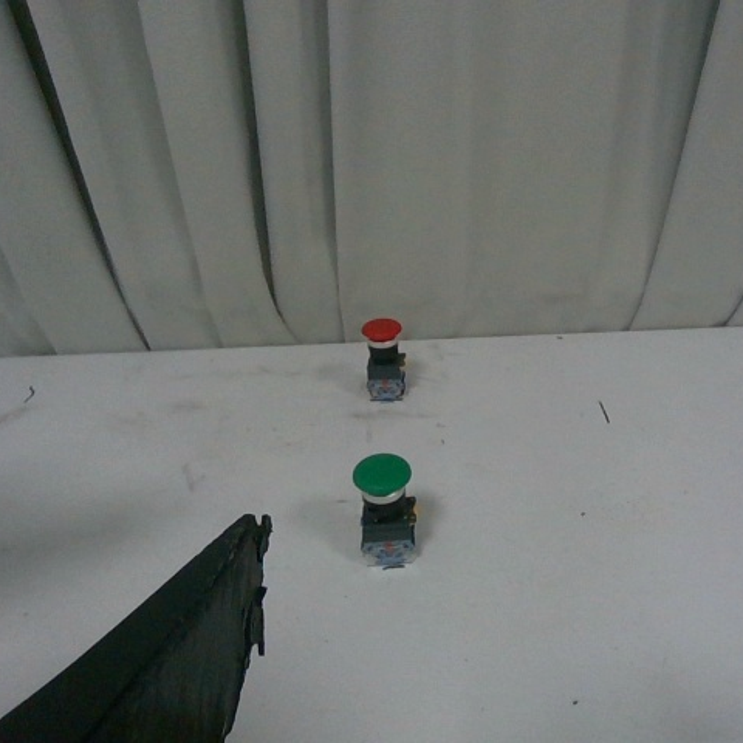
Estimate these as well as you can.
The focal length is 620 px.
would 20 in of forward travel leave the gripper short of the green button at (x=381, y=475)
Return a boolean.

False

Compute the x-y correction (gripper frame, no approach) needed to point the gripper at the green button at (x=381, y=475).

It's 5.0 cm to the left and 19.6 cm down.

